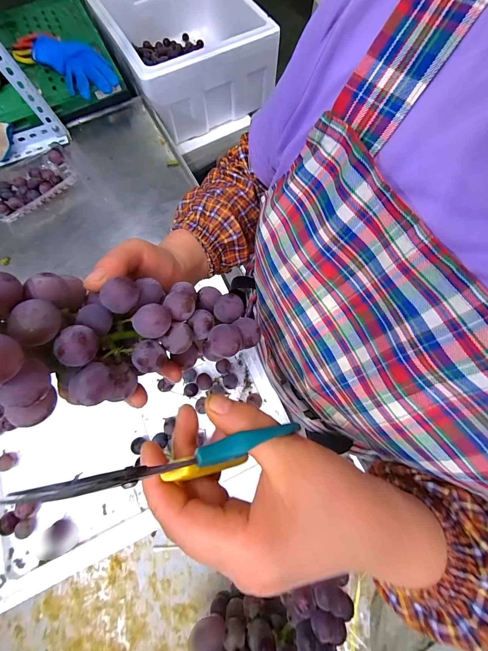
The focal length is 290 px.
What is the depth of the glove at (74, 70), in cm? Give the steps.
Endpoints: (43, 35), (108, 94)
Real size ≈ 19.2 cm
Size in the image = √((108 − 43)² + (94 − 35)²) = 88 px
Distance from the camera = focal length × real size ÷ size in the image = 290 × 19.2 ÷ 88 = 63.3 cm
